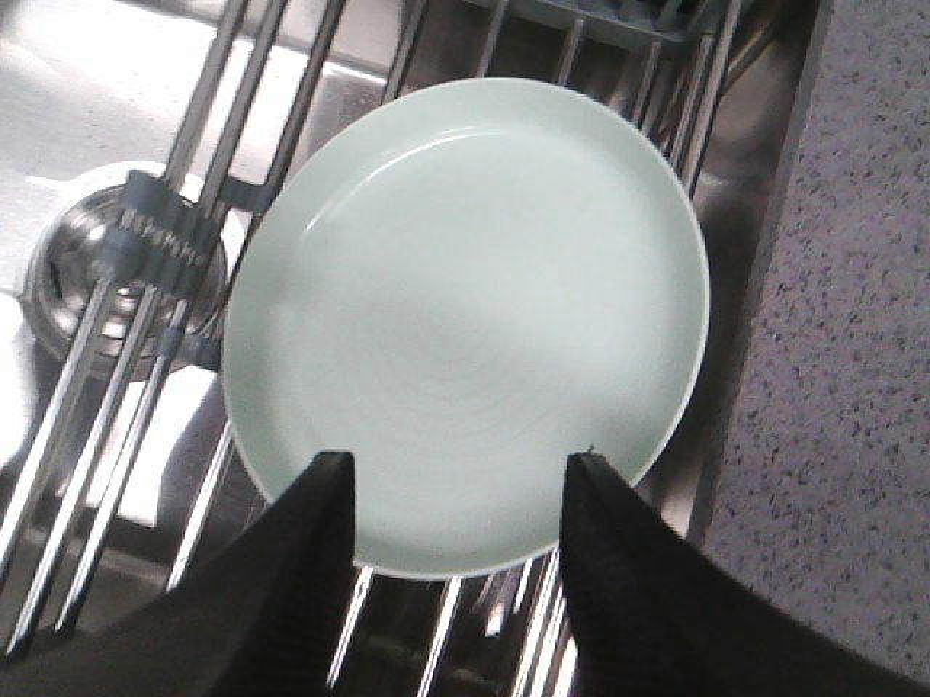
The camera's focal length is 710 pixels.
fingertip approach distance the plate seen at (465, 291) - 15.3 cm
